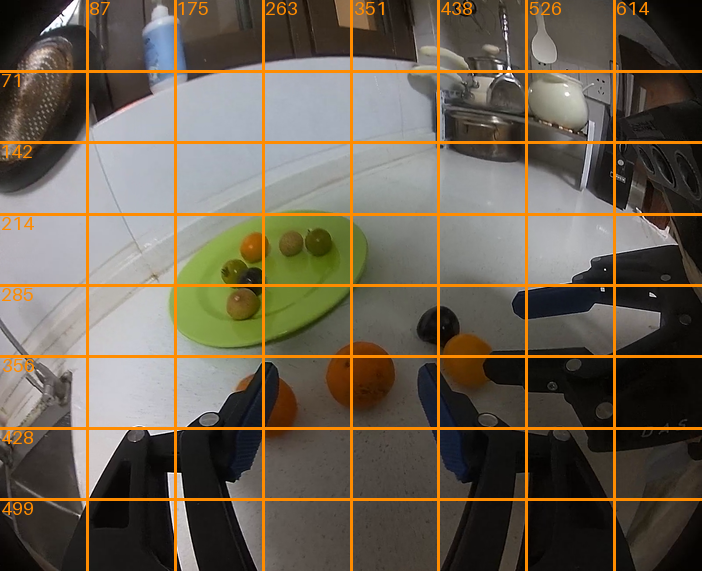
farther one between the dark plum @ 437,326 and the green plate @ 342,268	The green plate.
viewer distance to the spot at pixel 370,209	35.5 cm.
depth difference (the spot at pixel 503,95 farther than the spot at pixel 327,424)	24.4 cm.
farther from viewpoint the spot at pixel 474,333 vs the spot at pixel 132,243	The spot at pixel 132,243.
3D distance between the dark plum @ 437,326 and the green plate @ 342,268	10.5 cm.
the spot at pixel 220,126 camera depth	29.2 cm.
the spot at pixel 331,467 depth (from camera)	13.2 cm.
